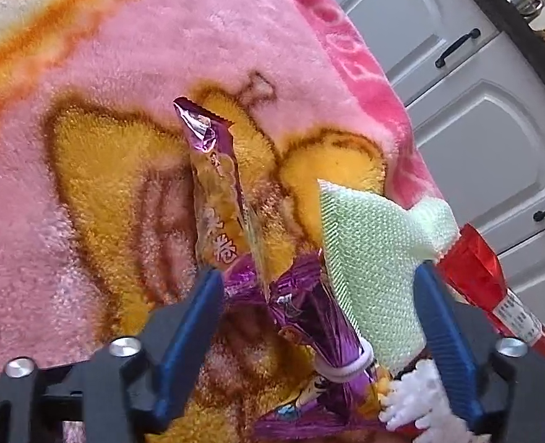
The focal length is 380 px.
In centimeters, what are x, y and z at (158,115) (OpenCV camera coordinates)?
(-5.3, -4.7, 16.2)

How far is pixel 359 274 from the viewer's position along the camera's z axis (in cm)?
15.0

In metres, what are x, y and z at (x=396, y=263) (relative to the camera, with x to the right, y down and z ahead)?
(0.052, 0.019, 0.156)

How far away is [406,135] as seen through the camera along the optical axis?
280 millimetres

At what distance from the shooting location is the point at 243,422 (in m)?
0.12

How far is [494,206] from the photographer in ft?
2.27

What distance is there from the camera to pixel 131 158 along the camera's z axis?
14.5 centimetres

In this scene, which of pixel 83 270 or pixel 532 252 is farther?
pixel 532 252

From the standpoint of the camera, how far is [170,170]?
0.15m

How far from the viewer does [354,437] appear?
145mm

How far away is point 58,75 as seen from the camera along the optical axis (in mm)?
136

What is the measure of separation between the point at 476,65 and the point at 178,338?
80.2 centimetres

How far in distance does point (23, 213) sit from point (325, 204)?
11.7 cm

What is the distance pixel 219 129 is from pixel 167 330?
9.7 cm

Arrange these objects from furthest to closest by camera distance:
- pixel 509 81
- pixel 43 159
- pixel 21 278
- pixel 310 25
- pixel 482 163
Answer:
1. pixel 482 163
2. pixel 509 81
3. pixel 310 25
4. pixel 43 159
5. pixel 21 278

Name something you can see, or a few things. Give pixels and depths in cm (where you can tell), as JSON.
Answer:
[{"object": "purple wrapper", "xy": [308, 313], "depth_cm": 11.2}, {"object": "pink blanket", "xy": [4, 221], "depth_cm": 10.3}, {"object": "pale green foam net", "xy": [369, 258]}]

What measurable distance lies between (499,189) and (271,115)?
65.9 centimetres

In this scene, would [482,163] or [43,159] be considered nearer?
[43,159]
